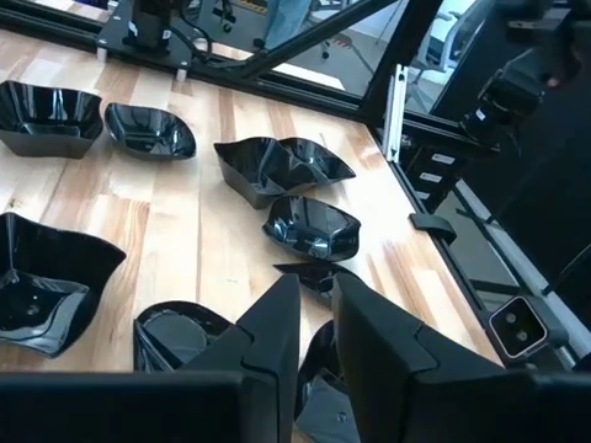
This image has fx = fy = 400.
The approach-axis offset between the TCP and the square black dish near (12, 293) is 12.9 cm.
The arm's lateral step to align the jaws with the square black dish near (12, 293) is 18.5 cm left.
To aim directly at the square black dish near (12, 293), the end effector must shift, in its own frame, down.
